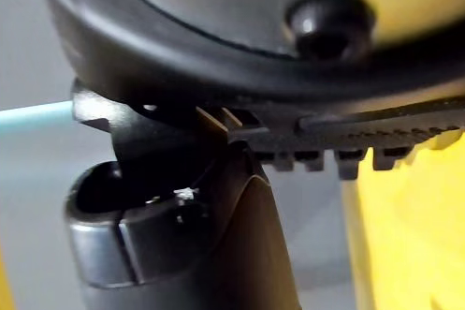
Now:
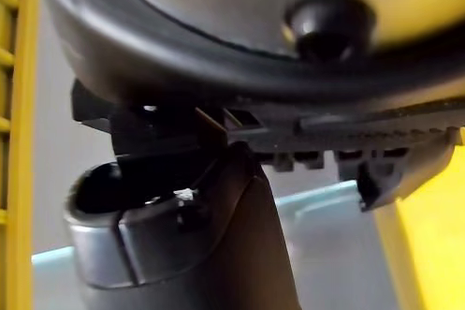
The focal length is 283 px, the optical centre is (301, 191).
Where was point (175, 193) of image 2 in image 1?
on the gripper
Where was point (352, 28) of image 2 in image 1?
on the gripper
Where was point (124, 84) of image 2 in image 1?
on the gripper
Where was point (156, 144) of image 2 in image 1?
on the gripper
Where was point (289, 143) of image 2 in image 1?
on the gripper
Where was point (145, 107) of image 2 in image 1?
on the gripper
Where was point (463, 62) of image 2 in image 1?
on the gripper
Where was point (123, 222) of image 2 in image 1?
on the gripper
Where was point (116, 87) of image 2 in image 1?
on the gripper
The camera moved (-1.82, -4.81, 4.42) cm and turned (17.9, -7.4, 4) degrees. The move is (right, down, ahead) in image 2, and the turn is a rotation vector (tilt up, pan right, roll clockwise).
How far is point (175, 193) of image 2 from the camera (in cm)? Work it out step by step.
In image 1: it moves with the camera, so can't triangulate
Estimated depth ≈ 5.4 cm
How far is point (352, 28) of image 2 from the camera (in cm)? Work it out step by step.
In image 1: it moves with the camera, so can't triangulate
Estimated depth ≈ 5.3 cm
